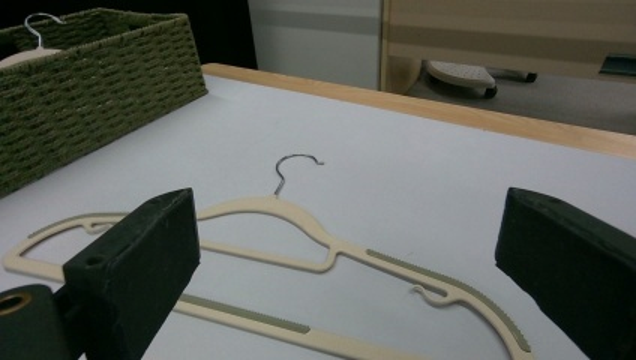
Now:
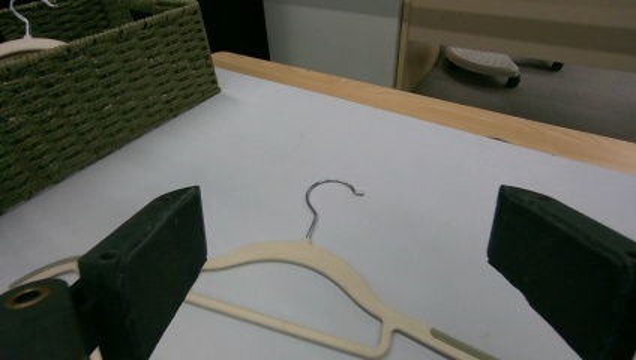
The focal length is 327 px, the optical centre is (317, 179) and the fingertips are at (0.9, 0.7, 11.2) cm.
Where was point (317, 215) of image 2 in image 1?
[284, 179]
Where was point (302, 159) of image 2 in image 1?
[275, 140]
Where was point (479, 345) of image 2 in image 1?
[403, 259]
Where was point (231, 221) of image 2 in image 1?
[213, 186]
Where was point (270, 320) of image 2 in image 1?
[240, 250]
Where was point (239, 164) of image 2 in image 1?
[222, 146]
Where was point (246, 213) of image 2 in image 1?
[226, 180]
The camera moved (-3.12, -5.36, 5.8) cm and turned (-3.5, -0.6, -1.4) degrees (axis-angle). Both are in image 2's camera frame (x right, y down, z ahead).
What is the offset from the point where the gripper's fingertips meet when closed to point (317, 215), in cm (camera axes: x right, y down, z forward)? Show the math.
In image 1: (284, 179)
Lens distortion: small
Without the rotation = (284, 179) rotated by (3.5, 0.6, 1.4) degrees = (288, 158)
Parallax in y = 158 - 215 = -57 px
Pixels from centre = 158 - 179 = -21 px
Depth = (focal length * move down - pixels from centre * move ahead) / parallax = (327 * (-5.36) - (-21) * 5.8) / (-57) = (-1752.72 - (-121.8)) / (-57) = -1630.92 / (-57) = 28.6 cm
Right of the camera = (x - centre x) * depth / focal length = (317 - 317) * 28.6 / 327 = 0.0 cm
Down from the camera = (y - centre y) * depth / focal length = (215 - 179) * 28.6 / 327 = 3.1 cm
From the fingertips = (right, down, depth) - fingertips = (0.0, 3.1, 28.6) - (0.9, 0.7, 11.2) = (-0.9, 2.4, 17.4) cm
If I closed now, would that point be between the fingertips? no
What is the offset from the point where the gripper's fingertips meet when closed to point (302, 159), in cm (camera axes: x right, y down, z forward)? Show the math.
In image 1: (275, 140)
Lens distortion: small
Without the rotation = (275, 140) rotated by (3.5, 0.6, 1.4) degrees = (279, 119)
Parallax in y = 119 - 159 = -40 px
Pixels from centre = 119 - 179 = -60 px
Depth = (focal length * move down - pixels from centre * move ahead) / parallax = (327 * (-5.36) - (-60) * 5.8) / (-40) = (-1752.72 - (-348)) / (-40) = -1404.72 / (-40) = 35.1 cm
Right of the camera = (x - centre x) * depth / focal length = (302 - 317) * 35.1 / 327 = -1.6 cm
Down from the camera = (y - centre y) * depth / focal length = (159 - 179) * 35.1 / 327 = -2.1 cm
From the fingertips = (right, down, depth) - fingertips = (-1.6, -2.1, 35.1) - (0.9, 0.7, 11.2) = (-2.5, -2.8, 23.9) cm
If I closed now, would that point be between the fingertips? no
